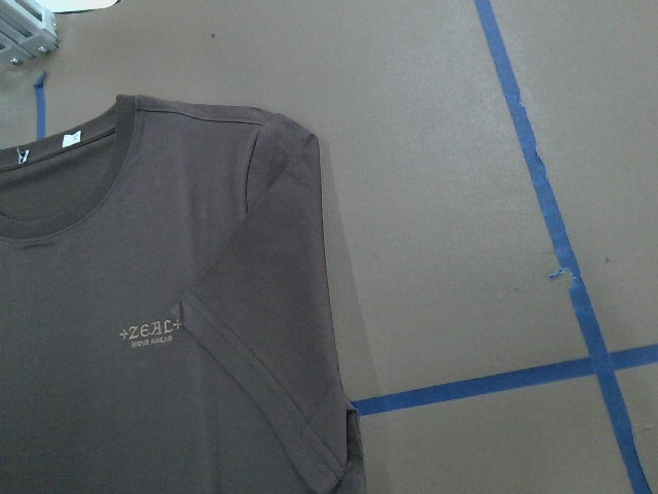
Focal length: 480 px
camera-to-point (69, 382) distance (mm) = 367
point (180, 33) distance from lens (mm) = 426
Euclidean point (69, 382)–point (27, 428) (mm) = 50
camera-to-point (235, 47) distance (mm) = 405
